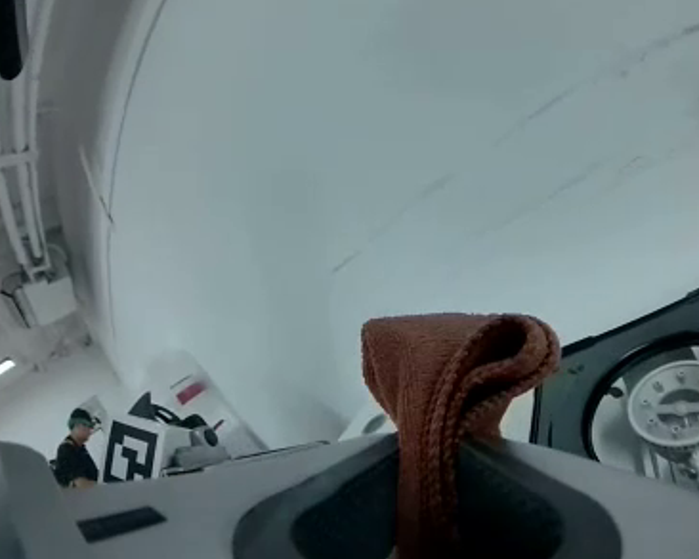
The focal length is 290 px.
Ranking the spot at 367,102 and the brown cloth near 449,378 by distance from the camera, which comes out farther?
The spot at 367,102.
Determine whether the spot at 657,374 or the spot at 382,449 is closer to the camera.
The spot at 382,449.
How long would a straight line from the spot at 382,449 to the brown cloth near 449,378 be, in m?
0.032 meters.
